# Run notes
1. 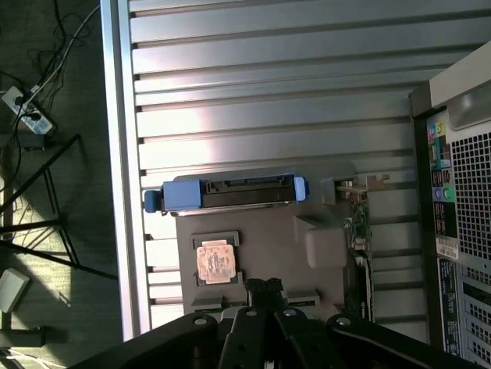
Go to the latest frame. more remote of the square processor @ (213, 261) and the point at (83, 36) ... the point at (83, 36)
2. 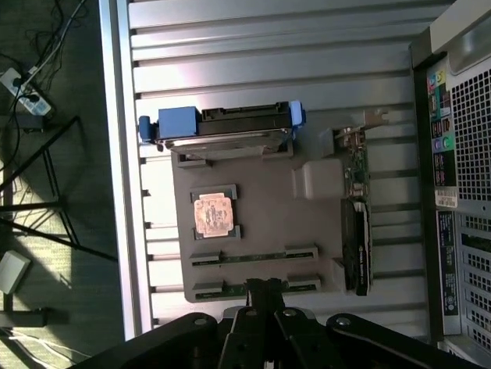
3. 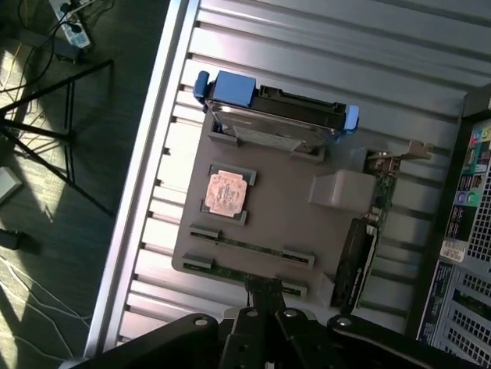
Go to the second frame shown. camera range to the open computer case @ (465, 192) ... 29.7 cm
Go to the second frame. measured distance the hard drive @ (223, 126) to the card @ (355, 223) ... 15.8 cm
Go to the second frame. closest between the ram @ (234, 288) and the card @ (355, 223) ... the card
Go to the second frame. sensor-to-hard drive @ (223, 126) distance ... 21.8 cm
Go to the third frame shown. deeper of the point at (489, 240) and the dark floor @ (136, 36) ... the dark floor @ (136, 36)
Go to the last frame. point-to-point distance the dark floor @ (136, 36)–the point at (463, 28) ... 114.7 cm
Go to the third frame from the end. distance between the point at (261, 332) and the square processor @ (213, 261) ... 26.8 cm
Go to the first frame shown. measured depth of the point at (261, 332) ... 9.1 cm
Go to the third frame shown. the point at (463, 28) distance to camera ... 35.9 cm
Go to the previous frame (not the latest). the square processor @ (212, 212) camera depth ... 35.1 cm
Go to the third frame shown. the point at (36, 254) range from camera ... 120.9 cm
